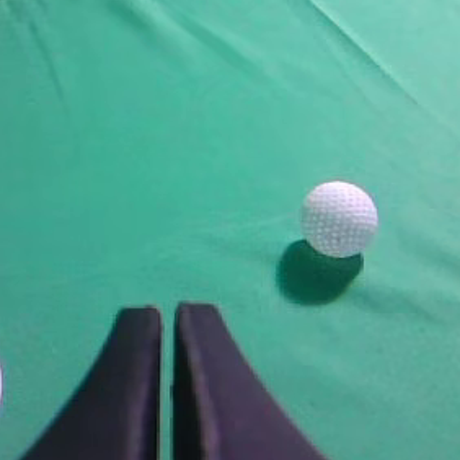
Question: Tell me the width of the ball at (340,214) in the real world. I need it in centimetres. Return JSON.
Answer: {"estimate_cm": 3.8}

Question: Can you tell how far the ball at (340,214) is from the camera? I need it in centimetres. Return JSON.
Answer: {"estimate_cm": 41.1}

